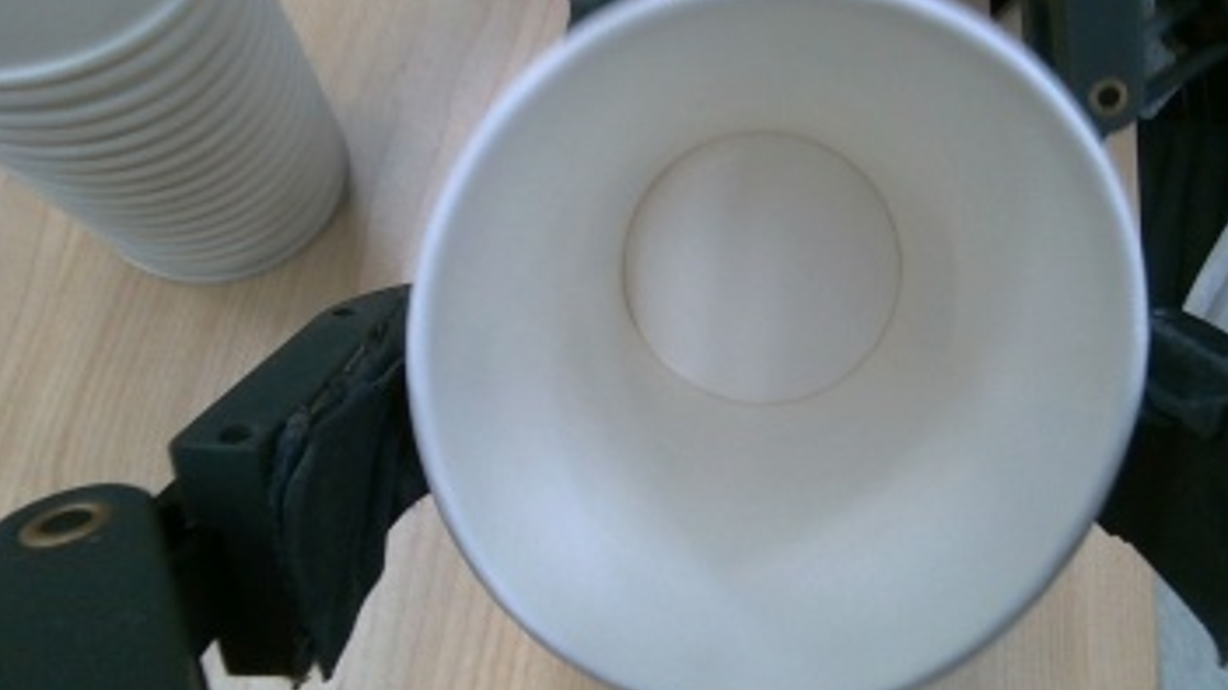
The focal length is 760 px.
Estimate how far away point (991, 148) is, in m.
0.079
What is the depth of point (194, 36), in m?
0.146
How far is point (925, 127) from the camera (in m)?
0.086
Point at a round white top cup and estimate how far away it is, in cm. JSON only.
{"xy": [781, 334], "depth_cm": 12.5}
